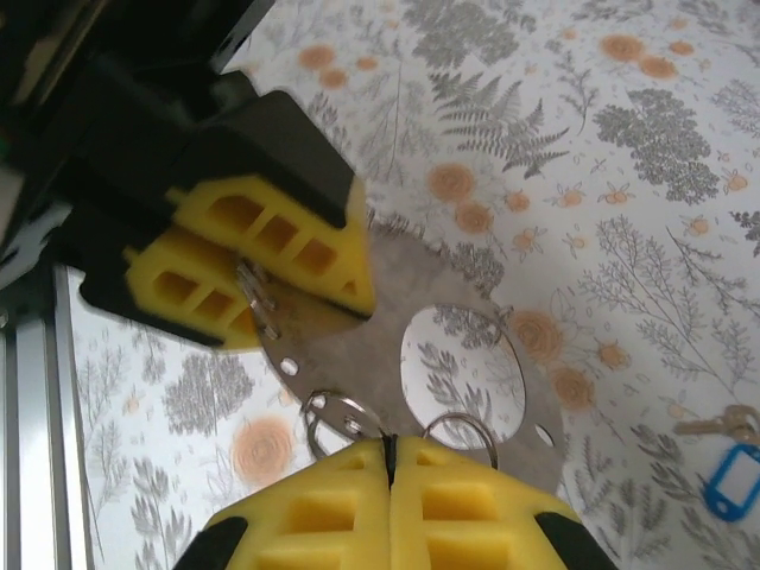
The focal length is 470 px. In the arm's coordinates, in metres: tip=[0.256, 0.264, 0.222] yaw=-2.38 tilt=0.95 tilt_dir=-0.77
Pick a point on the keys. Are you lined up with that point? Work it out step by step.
Keys: at (727, 476)
Spot straight below the gripper: (405, 515)
Gap right in the image ≈ 0.191 m
Gap up in the image ≈ 0.016 m
Image right, in the arm's axes = (cos(yaw), sin(yaw)) = (cos(-2.38), sin(-2.38)) = (-0.724, -0.690)
Image up, in the arm's axes = (-sin(yaw), cos(yaw)) = (0.690, -0.724)
Move = gap right * image right + gap up * image up = 0.191 * (-0.724, -0.690) + 0.016 * (0.690, -0.724) = (-0.127, -0.143) m
Target = tip + move = (0.256, 0.264) + (-0.127, -0.143) = (0.129, 0.121) m
Length of the move = sqrt((-0.127)^2 + (-0.143)^2) = 0.191 m
Lined up (within 0.02 m)? 0.191 >= 0.02, so no
